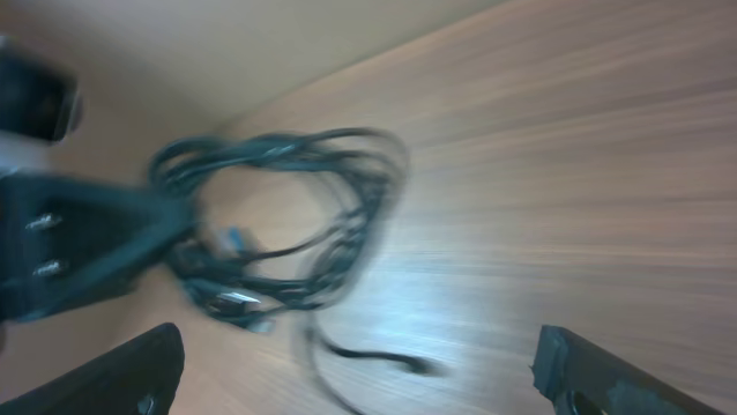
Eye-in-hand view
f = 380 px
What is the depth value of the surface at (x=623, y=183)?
It's roughly 31.7 cm from the lens.

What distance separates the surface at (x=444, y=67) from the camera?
I'd estimate 53.7 cm.

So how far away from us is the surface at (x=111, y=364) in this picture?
6.9 cm.

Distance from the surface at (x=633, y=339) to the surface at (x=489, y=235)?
Approximately 14.2 cm.

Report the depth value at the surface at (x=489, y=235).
That's 37.0 cm.

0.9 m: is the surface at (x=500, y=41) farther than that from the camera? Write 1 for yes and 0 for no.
0

